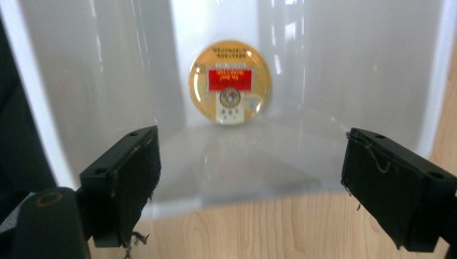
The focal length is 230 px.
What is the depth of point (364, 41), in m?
0.224
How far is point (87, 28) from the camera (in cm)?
19.2
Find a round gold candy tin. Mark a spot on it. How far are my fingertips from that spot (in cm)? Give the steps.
Where the fingertips would meet: at (246, 147), depth ≈ 11.2 cm
Round gold candy tin: at (229, 75), depth ≈ 20.5 cm
Ahead = object depth − fingertip depth = 20.5 − 11.2 = 9.3 cm
Right of the fingertips ≈ -0.8 cm
Down from the fingertips ≈ -5.6 cm
Straight-line distance = √(ahead² + right² + down²) = √(9.3² + (-0.8)² + (-5.6)²) = 10.9 cm
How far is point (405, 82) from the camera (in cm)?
24.1
